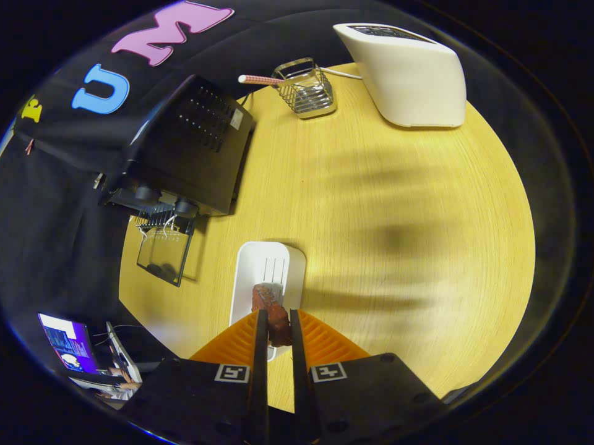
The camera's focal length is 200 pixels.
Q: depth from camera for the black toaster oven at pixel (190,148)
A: 24.3 centimetres
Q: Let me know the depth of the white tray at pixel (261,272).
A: 25.7 centimetres
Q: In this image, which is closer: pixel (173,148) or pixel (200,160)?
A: pixel (173,148)
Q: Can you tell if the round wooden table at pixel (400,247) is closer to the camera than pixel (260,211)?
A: yes
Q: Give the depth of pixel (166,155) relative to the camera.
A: 20.8 centimetres
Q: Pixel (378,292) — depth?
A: 19.1 centimetres
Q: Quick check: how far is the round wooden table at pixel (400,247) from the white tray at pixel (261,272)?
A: 17.5 centimetres
